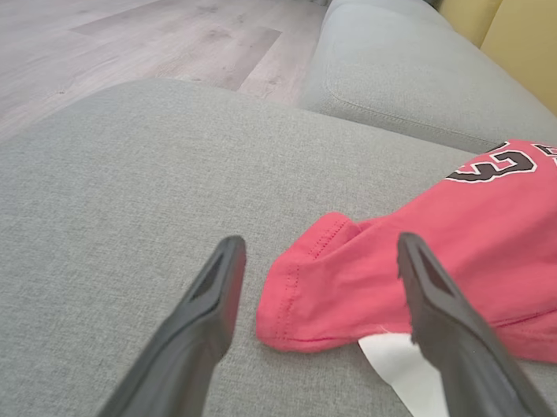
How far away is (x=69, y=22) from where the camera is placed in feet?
5.527

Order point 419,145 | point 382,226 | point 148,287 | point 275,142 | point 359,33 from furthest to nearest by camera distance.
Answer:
point 359,33 > point 419,145 > point 275,142 > point 382,226 > point 148,287

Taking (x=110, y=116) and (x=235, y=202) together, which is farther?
(x=110, y=116)

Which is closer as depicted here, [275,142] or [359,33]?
[275,142]

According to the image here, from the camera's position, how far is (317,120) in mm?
442

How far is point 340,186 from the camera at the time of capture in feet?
1.047

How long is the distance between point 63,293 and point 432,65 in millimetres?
820

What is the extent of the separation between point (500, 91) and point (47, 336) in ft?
2.882

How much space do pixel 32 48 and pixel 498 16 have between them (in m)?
1.675

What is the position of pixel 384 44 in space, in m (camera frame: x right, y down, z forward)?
(0.249, -0.388, 0.887)

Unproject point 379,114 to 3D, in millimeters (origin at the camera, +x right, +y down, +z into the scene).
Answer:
(166, -155, 621)

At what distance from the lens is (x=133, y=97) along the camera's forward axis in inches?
16.40

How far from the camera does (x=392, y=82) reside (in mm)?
675

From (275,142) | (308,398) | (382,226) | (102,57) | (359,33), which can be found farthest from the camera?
(102,57)

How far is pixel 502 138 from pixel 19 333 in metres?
0.692

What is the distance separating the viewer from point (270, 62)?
178.7cm

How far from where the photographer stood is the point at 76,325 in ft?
0.643

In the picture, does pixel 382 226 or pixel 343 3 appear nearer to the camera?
pixel 382 226

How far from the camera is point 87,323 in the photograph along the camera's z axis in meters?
0.197

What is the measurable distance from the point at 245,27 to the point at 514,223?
224.7 cm

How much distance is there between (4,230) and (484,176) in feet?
1.082

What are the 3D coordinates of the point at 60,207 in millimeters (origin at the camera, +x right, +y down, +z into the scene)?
(-139, -1, 259)

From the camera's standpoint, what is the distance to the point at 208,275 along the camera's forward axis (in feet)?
0.296
